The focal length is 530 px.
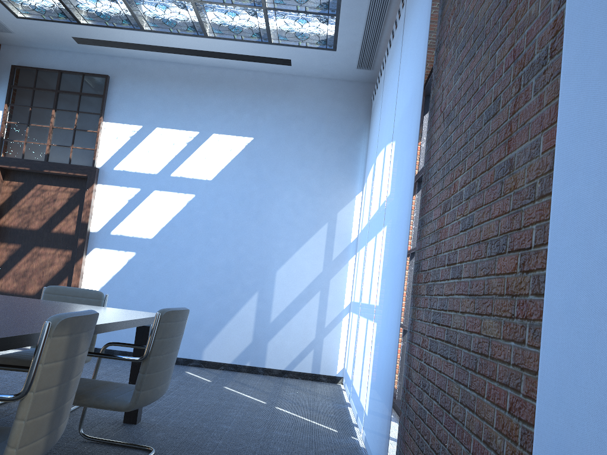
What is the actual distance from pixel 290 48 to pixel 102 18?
87.3 inches

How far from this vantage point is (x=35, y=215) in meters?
7.03

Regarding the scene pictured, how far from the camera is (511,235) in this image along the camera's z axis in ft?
5.29

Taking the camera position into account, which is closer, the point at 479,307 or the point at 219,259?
the point at 479,307

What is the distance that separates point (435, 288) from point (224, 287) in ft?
15.2

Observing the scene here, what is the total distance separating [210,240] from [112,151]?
1.81 metres

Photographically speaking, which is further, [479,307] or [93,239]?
[93,239]

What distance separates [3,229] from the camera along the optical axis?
7.02 meters

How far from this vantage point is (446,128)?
2682mm

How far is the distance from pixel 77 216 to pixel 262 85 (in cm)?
305

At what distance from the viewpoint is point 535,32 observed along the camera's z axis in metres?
1.60

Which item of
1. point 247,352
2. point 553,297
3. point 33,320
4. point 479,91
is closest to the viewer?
point 553,297

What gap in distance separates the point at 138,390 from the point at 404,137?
2.34 m

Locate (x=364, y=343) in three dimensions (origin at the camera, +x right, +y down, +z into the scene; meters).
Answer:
(0.54, 0.84, 4.64)

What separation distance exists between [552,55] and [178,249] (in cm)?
595

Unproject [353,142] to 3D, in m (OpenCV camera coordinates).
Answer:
(0.67, -1.41, 6.99)

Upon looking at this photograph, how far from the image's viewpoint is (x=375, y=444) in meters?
3.36

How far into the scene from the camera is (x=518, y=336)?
1471 millimetres

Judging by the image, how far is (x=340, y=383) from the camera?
671 centimetres

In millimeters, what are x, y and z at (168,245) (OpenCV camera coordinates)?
(-1782, -38, 6911)

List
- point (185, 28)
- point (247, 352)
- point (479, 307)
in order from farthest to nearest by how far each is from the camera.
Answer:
point (247, 352) > point (185, 28) > point (479, 307)

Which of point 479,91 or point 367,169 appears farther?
point 367,169

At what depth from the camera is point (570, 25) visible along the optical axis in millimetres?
1185
